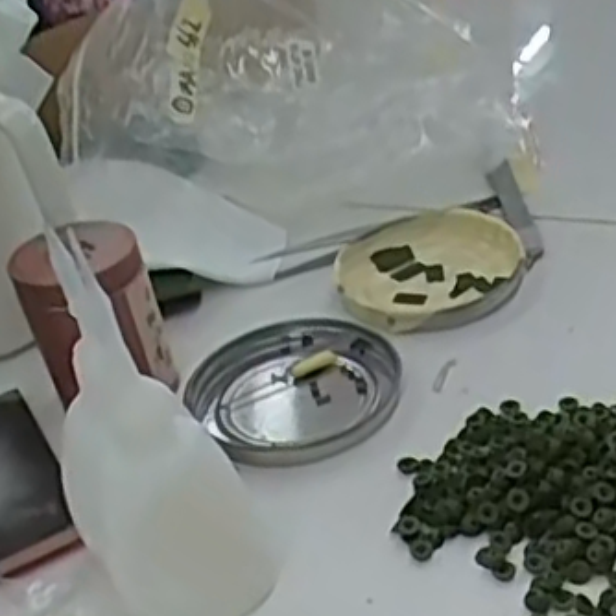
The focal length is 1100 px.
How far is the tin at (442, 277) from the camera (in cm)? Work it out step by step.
Endpoints: (342, 302), (523, 242)
Actual span ≈ 8.1 cm
Span in the image = √((523 − 342)² + (302 − 242)²) = 191 px
Depth = focal length × actual span ÷ span in the image = 1100 × 8.1 ÷ 191 = 46.6 cm
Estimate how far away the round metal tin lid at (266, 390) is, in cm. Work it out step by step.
Endpoints: (183, 391), (400, 391)
Actual span ≈ 8.2 cm
Span in the image = 400 − 183 = 217 px
Depth = focal length × actual span ÷ span in the image = 1100 × 8.2 ÷ 217 = 41.6 cm
